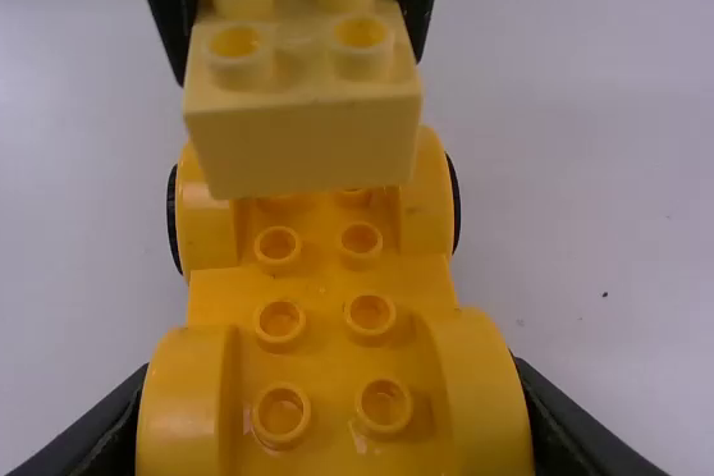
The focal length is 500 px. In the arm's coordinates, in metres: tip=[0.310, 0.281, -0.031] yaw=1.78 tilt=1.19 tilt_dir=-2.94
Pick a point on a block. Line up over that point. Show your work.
Block: pixel (306, 137)
Where the gripper would land: (336, 389)
Offset right in the picture: about -0.005 m
Offset up in the picture: about 0.018 m
Picture right, in the arm's axes = (cos(yaw), sin(yaw)) = (cos(1.78), sin(1.78)) = (-0.208, 0.978)
Picture up, in the arm's axes = (-sin(yaw), cos(yaw)) = (-0.978, -0.208)
Move = offset right * picture right + offset up * picture up = -0.005 * (-0.208, 0.978) + 0.018 * (-0.978, -0.208) = (-0.017, -0.009) m
Goal = tip + move = (0.310, 0.281) + (-0.017, -0.009) = (0.293, 0.272) m
Length of the move = sqrt((-0.017)^2 + (-0.009)^2) = 0.019 m
Lined up already (within 0.02 m)? 0.019 < 0.02, so yes
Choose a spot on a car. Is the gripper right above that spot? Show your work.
Car: pixel (323, 283)
Where the gripper would land: (336, 389)
Offset right in the picture: about -0.003 m
Offset up in the picture: about 0.017 m
Picture right, in the arm's axes = (cos(yaw), sin(yaw)) = (cos(1.78), sin(1.78)) = (-0.208, 0.978)
Picture up, in the arm's axes = (-sin(yaw), cos(yaw)) = (-0.978, -0.208)
Move = offset right * picture right + offset up * picture up = -0.003 * (-0.208, 0.978) + 0.017 * (-0.978, -0.208) = (-0.016, -0.006) m
Goal = tip + move = (0.310, 0.281) + (-0.016, -0.006) = (0.294, 0.275) m
Length of the move = sqrt((-0.016)^2 + (-0.006)^2) = 0.017 m
Lined up (within 0.02 m)? 0.017 < 0.02, so yes
